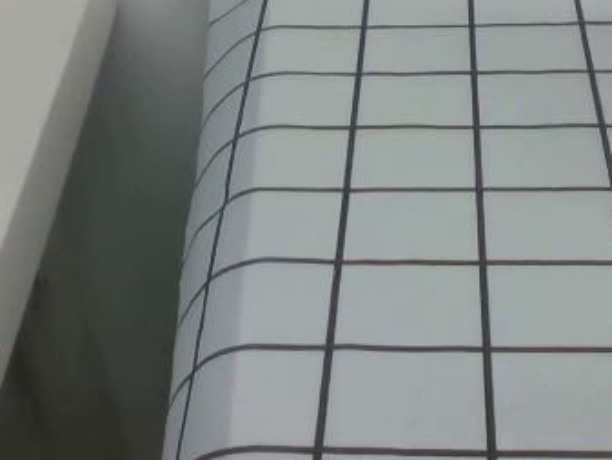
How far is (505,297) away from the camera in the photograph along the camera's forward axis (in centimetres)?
34.2

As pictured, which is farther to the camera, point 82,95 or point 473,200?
point 82,95

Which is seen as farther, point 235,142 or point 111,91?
point 111,91

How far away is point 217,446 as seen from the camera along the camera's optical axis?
311 millimetres

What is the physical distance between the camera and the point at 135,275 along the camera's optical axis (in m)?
0.68

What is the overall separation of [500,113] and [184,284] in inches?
5.38

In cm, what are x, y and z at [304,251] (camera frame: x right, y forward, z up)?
(-0.1, 36.7, -0.7)

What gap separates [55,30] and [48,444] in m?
0.27

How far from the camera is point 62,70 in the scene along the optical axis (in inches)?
19.22

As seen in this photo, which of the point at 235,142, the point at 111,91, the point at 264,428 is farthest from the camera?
the point at 111,91

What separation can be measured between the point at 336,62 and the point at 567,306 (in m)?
0.16

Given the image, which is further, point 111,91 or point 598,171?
point 111,91

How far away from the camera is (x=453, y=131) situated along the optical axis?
1.344 feet

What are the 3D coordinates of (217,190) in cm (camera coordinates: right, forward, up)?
(-3.3, 41.0, 1.5)

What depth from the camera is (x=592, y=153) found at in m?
0.39

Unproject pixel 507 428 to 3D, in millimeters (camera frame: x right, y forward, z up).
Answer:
(56, 303, -55)

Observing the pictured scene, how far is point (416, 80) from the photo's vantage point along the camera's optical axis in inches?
17.19

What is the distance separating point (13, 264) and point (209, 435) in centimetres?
13.0

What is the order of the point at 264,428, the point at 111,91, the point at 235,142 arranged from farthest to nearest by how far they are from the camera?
1. the point at 111,91
2. the point at 235,142
3. the point at 264,428

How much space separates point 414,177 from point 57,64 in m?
0.19

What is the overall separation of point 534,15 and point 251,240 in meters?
0.18

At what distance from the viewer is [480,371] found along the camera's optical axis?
31.9cm

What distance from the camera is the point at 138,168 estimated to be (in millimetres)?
630
